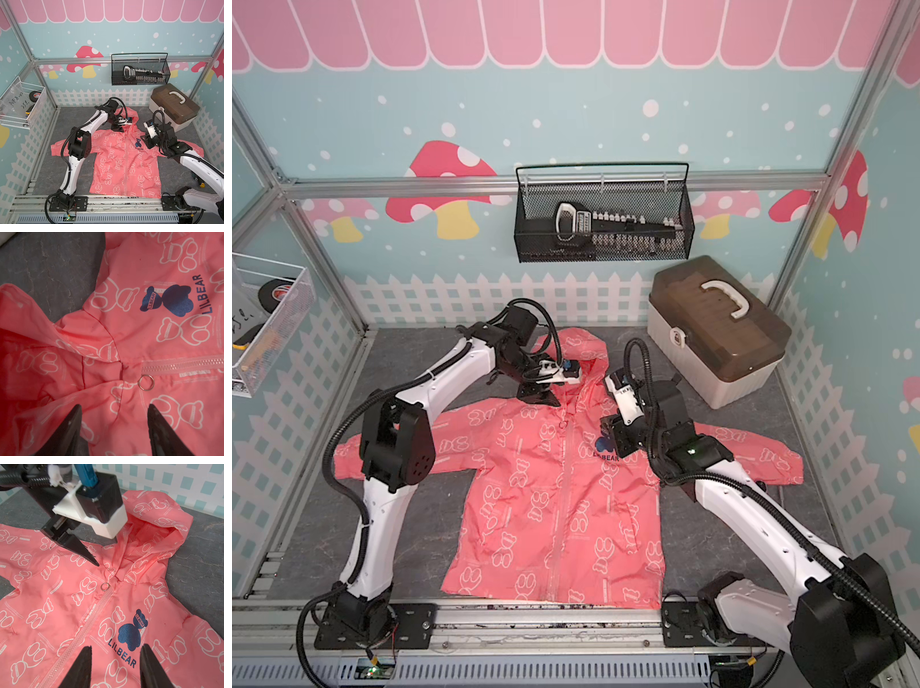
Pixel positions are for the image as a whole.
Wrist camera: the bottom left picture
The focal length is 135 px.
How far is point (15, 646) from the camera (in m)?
0.271
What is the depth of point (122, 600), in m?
0.294
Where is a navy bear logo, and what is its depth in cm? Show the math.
Position in the image: (133, 630)
Endpoints: (124, 642), (146, 620)
Span in the image = √((146 - 124)² + (642 - 620)²) = 31 px
Physical span ≈ 5.9 cm
Depth = focal length · physical span / span in the image = 135 · 5.9 / 31 = 25.7 cm
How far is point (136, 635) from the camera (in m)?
0.257
